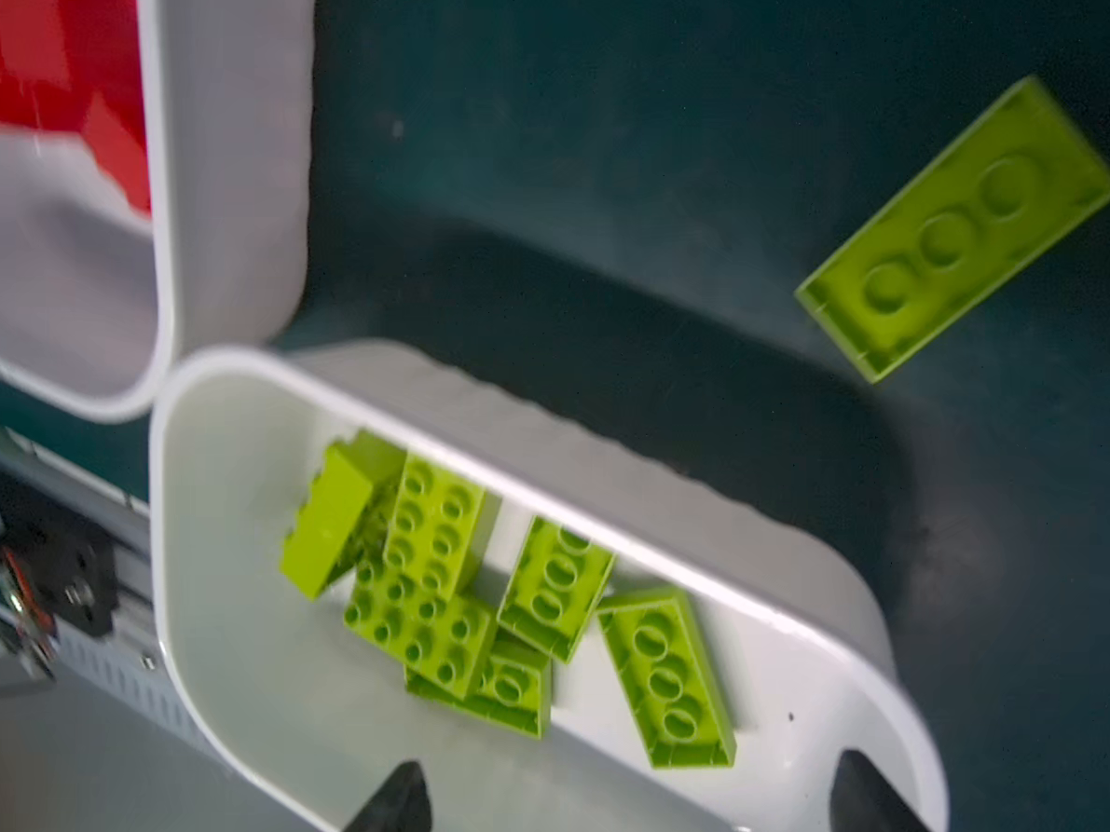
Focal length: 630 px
1. What width must the gripper clear to close on the loose green lego?
(A) 3.2 centimetres
(B) 0.8 centimetres
(C) 1.6 centimetres
(A) 3.2 centimetres
2. The loose green lego — depth?
(A) 15.3 centimetres
(B) 29.2 centimetres
(A) 15.3 centimetres
